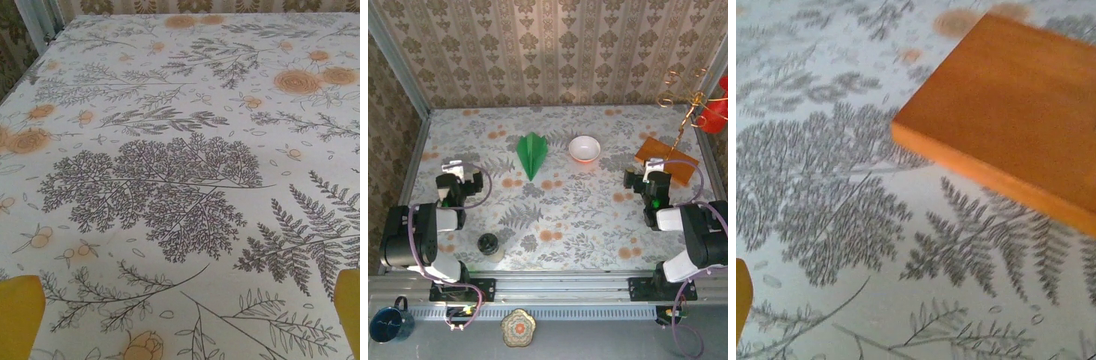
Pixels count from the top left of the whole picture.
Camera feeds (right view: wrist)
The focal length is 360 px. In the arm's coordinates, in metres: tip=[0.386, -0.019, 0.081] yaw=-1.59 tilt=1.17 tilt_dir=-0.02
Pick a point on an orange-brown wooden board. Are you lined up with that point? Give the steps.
Orange-brown wooden board: at (1062, 128)
Going straight down, the gripper lands at: (932, 337)
Offset right in the picture: about 0.070 m
Offset up in the picture: about 0.091 m
Picture right, in the arm's axes = (cos(yaw), sin(yaw)) = (cos(-1.59), sin(-1.59)) = (-0.019, -1.000)
Picture up, in the arm's axes = (-sin(yaw), cos(yaw)) = (1.000, -0.019)
Move = offset right * picture right + offset up * picture up = 0.070 * (-0.019, -1.000) + 0.091 * (1.000, -0.019) = (0.090, -0.072) m
Goal = tip + move = (0.386, -0.019) + (0.090, -0.072) = (0.476, -0.091) m
Length of the move = sqrt(0.090^2 + (-0.072)^2) = 0.115 m
Lined up (within 0.02 m)? 0.115 >= 0.02, so no
